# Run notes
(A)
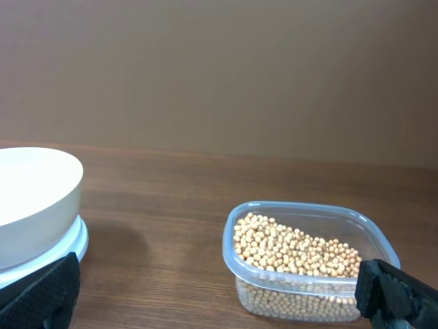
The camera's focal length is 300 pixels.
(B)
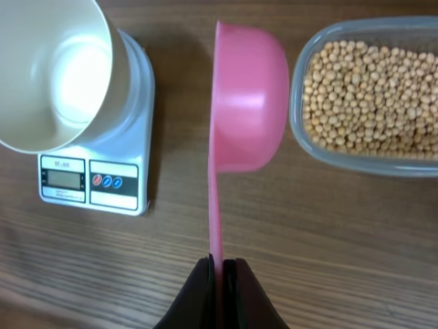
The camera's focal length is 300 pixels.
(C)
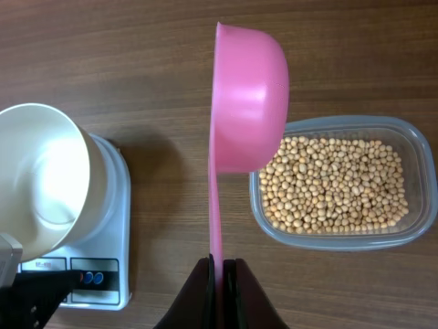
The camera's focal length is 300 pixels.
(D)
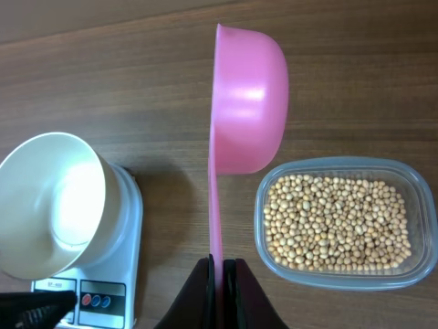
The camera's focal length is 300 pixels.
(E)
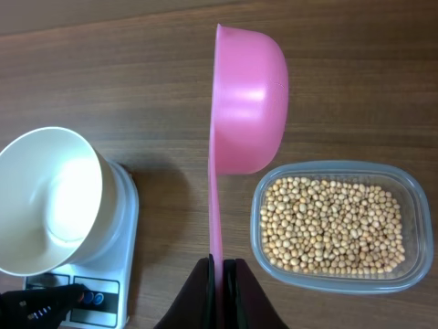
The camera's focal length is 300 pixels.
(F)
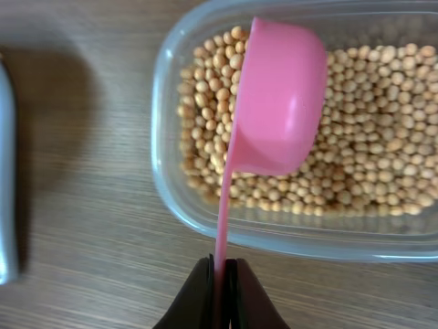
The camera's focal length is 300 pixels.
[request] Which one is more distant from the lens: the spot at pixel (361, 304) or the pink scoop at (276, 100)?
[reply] spot at pixel (361, 304)
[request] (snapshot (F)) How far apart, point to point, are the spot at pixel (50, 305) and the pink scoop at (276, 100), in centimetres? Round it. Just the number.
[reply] 26
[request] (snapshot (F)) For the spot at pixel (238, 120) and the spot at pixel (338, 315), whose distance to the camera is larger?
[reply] spot at pixel (338, 315)
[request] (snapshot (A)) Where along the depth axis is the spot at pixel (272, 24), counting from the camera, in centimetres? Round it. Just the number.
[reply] 52
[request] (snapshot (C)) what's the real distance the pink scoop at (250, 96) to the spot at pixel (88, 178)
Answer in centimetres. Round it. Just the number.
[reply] 23
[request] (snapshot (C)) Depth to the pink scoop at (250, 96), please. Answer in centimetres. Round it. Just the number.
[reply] 11
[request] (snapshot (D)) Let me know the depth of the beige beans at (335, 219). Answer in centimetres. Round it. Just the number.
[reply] 30
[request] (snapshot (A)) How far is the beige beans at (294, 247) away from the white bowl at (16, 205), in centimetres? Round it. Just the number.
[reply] 34
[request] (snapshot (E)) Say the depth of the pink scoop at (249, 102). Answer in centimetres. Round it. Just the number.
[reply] 11
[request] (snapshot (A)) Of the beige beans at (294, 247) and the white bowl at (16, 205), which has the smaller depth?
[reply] beige beans
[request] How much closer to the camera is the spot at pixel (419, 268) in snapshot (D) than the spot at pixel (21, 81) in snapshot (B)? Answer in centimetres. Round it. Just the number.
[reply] 8
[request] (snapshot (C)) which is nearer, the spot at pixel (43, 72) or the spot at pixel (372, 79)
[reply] spot at pixel (372, 79)
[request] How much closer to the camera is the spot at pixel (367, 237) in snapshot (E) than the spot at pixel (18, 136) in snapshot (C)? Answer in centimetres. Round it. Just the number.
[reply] 6
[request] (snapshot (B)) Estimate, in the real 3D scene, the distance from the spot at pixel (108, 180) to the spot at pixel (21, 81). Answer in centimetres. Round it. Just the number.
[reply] 15
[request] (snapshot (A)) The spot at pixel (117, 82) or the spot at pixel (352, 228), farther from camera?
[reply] spot at pixel (117, 82)
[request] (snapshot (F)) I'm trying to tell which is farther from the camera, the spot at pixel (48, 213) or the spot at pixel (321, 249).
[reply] spot at pixel (48, 213)
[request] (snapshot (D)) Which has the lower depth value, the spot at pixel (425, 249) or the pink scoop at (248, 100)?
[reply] pink scoop at (248, 100)
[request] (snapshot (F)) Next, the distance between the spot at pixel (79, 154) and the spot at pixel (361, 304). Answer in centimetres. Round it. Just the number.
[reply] 24
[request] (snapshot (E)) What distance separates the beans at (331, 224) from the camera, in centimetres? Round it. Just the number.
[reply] 30
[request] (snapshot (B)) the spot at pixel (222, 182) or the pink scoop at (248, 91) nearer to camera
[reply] pink scoop at (248, 91)
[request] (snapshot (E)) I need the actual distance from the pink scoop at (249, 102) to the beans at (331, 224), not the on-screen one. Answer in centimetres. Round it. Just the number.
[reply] 23
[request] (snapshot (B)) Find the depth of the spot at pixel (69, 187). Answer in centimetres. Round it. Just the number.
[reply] 37
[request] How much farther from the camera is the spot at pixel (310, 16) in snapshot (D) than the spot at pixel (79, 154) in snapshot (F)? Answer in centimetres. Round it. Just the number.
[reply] 18
